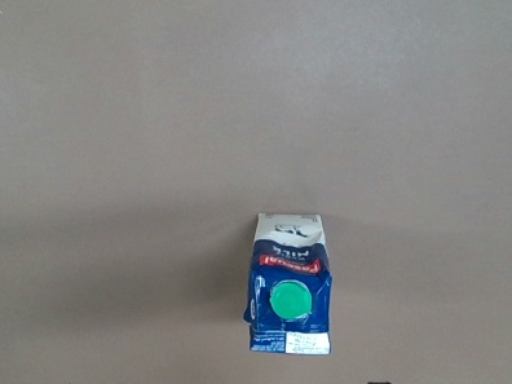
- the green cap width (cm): 3.6
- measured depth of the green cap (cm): 43.4
